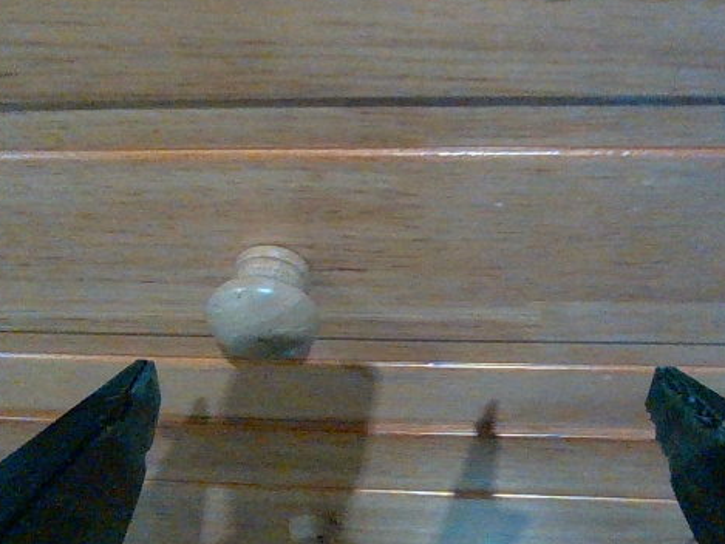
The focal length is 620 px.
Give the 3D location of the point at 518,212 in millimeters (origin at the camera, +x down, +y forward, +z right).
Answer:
(-12, 123, 31)

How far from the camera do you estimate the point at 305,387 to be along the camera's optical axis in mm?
171

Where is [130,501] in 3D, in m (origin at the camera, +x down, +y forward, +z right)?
(0.034, 0.091, -0.035)

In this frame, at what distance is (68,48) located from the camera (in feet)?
0.33

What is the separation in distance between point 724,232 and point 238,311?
3.89 inches

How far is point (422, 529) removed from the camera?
0.23 m

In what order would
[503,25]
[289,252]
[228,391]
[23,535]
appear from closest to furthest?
[23,535] < [503,25] < [289,252] < [228,391]

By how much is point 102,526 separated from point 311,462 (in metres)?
0.12

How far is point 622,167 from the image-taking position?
11.5 centimetres

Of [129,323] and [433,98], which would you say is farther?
[129,323]

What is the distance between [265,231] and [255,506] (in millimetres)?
135

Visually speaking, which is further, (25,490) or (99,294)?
(99,294)

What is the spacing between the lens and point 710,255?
0.426ft

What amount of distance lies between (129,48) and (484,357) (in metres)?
0.11

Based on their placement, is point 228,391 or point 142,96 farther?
point 228,391

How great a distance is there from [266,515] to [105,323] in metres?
0.11

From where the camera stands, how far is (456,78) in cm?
10.4

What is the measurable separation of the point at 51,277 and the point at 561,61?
11.8 centimetres

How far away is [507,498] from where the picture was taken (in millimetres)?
215

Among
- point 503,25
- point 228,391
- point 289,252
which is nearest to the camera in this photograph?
point 503,25

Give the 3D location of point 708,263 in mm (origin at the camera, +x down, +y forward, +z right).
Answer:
(-2, 131, 73)

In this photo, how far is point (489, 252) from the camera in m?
0.13

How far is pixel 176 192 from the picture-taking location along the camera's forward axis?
0.12 m
